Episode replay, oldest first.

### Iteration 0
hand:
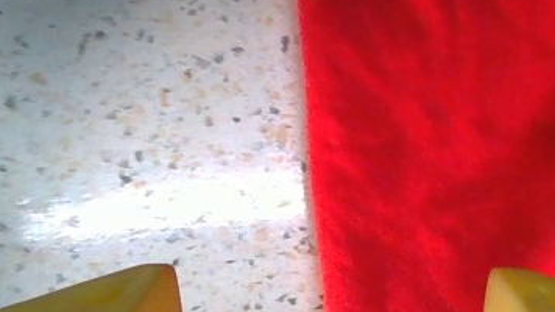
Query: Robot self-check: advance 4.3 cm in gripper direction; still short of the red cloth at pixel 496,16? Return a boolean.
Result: True

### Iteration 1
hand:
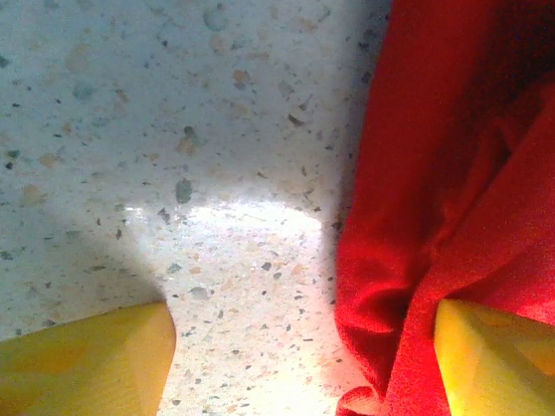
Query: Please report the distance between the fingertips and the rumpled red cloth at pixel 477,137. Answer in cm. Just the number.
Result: 5.7

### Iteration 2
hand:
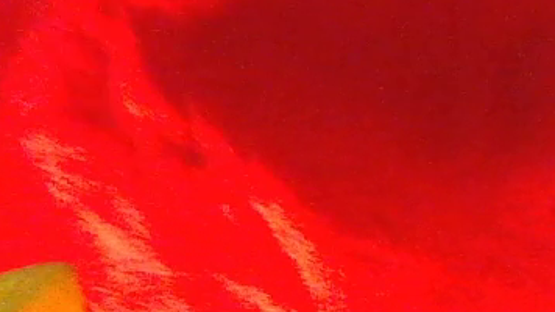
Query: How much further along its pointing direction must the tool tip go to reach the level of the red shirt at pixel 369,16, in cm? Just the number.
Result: 7.4

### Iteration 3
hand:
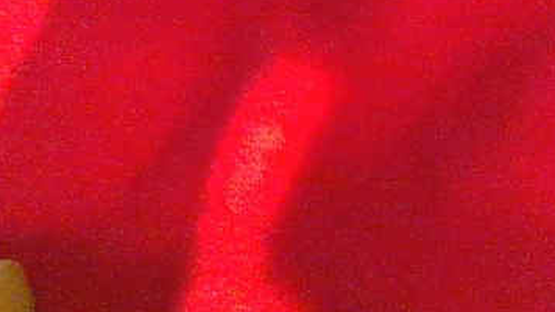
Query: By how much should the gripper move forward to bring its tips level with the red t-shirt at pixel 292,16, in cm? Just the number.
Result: 3.8
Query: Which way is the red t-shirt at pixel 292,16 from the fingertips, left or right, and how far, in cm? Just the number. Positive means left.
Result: 0.8

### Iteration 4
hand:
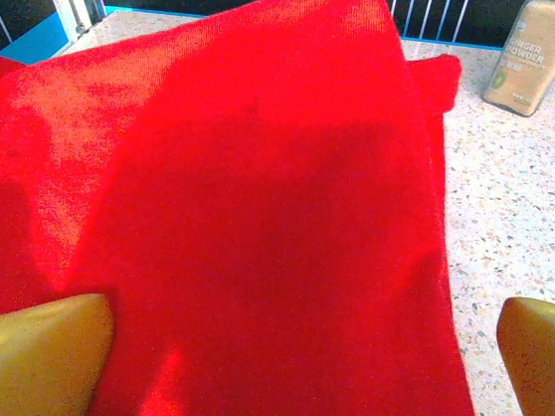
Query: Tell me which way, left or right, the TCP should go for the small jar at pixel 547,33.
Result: right
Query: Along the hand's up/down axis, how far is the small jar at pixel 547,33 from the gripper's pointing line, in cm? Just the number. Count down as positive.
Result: -4.0
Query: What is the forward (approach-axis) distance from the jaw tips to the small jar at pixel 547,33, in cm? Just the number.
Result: 22.1
